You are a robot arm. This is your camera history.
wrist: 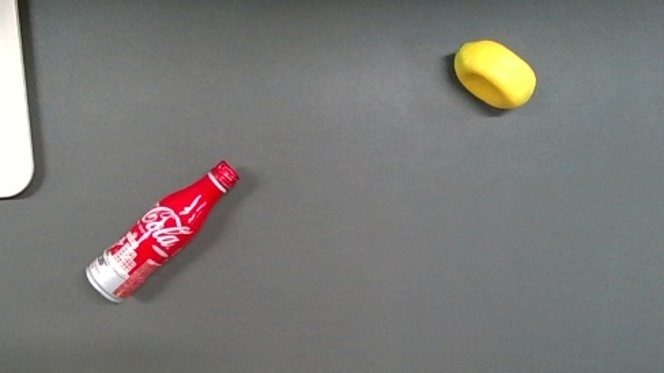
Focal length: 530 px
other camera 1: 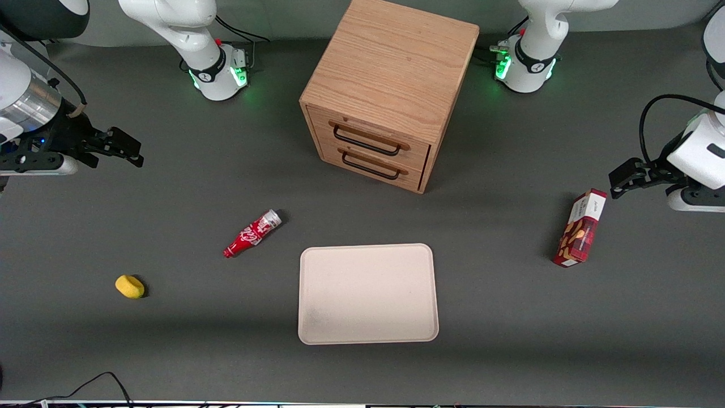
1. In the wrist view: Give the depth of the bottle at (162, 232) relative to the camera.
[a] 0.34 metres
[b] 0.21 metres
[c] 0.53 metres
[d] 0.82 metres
c
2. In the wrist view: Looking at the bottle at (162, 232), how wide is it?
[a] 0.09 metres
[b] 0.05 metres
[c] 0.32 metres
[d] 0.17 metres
b
